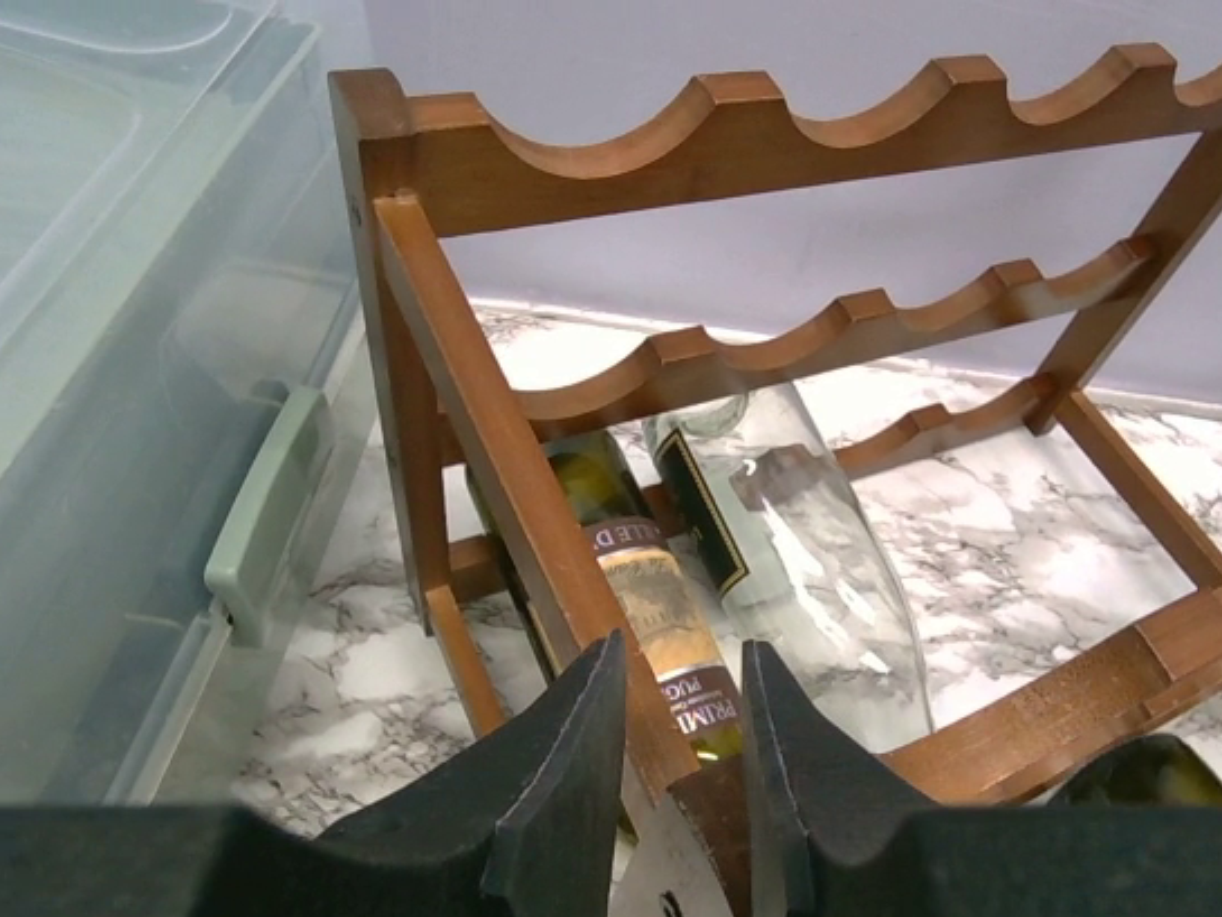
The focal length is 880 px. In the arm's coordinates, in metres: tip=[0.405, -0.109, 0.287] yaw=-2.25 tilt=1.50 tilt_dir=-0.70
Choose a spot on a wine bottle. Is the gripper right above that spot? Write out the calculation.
Wine bottle: pixel (797, 566)
Where the gripper would land: (661, 718)
Offset right in the image ≈ 0.085 m
Offset up in the image ≈ 0.161 m
Image right, in the arm's axes = (cos(yaw), sin(yaw)) = (cos(-2.25), sin(-2.25)) = (-0.628, -0.778)
Image up, in the arm's axes = (-sin(yaw), cos(yaw)) = (0.778, -0.628)
Move = offset right · image right + offset up · image up = 0.085 · (-0.628, -0.778) + 0.161 · (0.778, -0.628) = (0.072, -0.167) m
Target = tip + move = (0.405, -0.109) + (0.072, -0.167) = (0.477, -0.276) m
Distance to move = √(0.072² + (-0.167)²) = 0.182 m
Lined up (within 0.02 m)? 0.182 ≥ 0.02, so no
